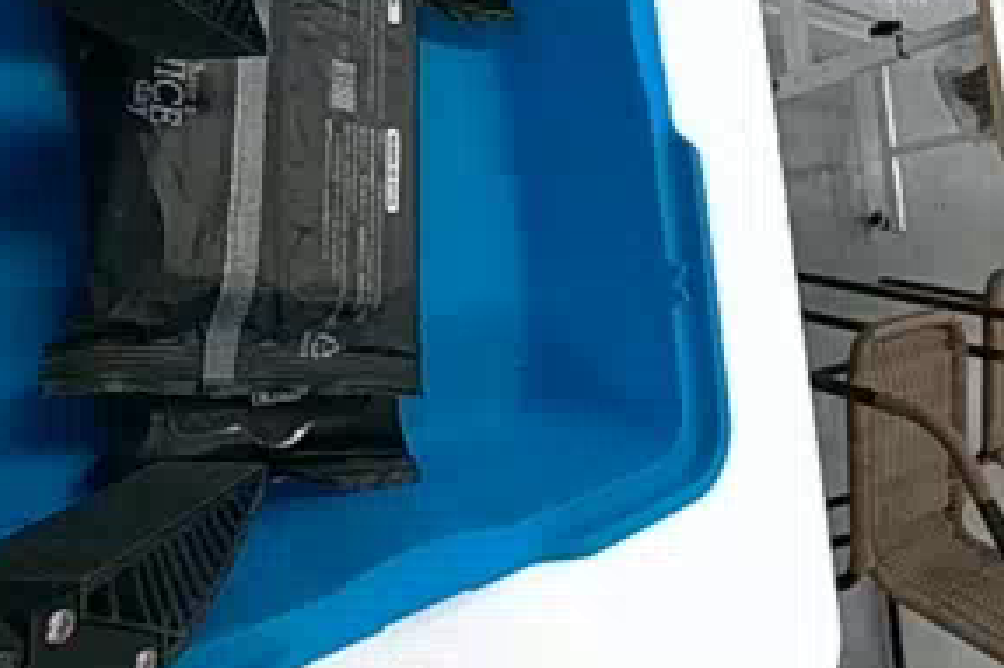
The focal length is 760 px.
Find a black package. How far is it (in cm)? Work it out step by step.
Pixel: (253, 162)
Edge pixels: (92, 169), (414, 169)
Apparent size = 414 − 92 = 322 px
Real size ≈ 8.7 cm
Depth = focal length × real size / apparent size = 760 × 8.7 / 322 = 20.5 cm
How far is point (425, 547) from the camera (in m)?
0.187
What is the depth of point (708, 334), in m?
0.257
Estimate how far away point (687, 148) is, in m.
0.262
